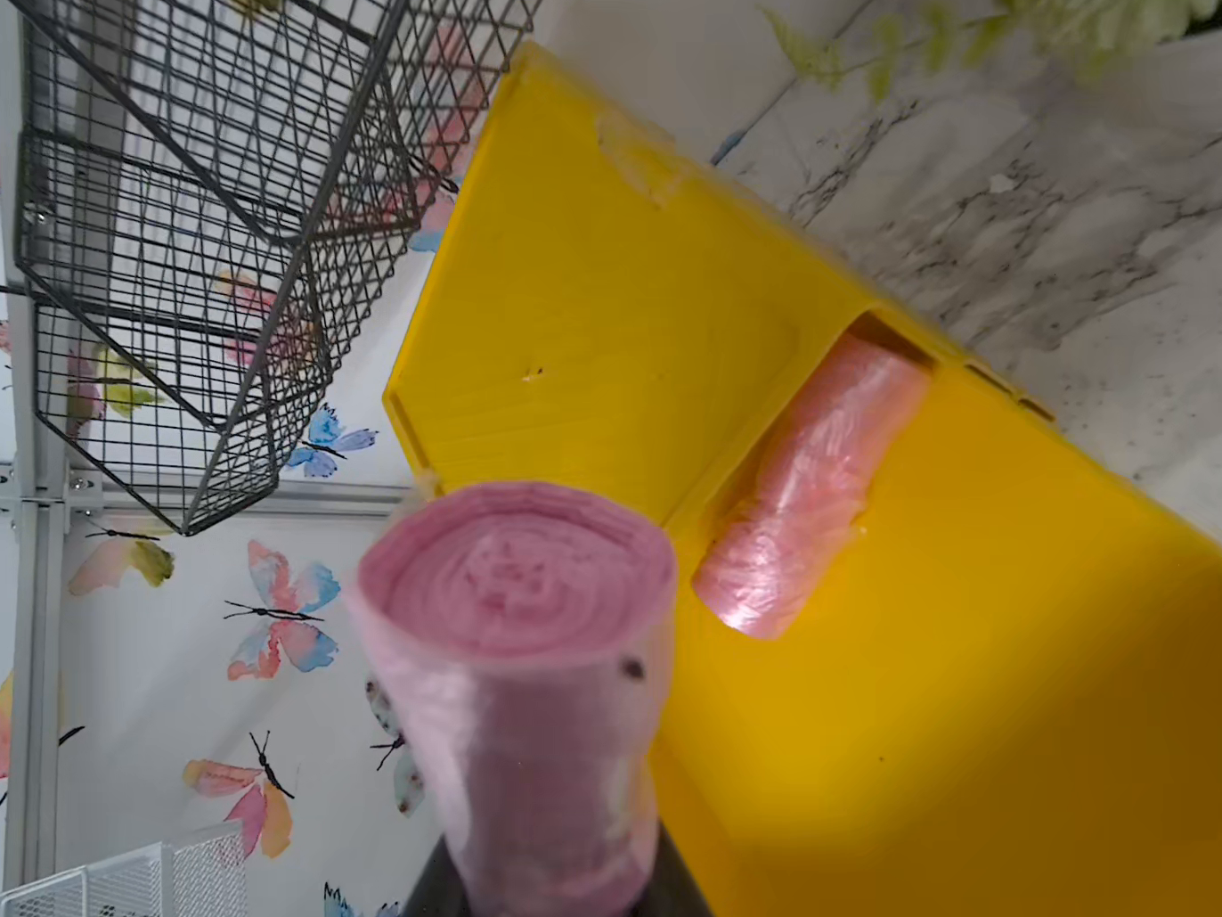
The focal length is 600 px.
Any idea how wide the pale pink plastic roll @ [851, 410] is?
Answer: Around 3.6 centimeters
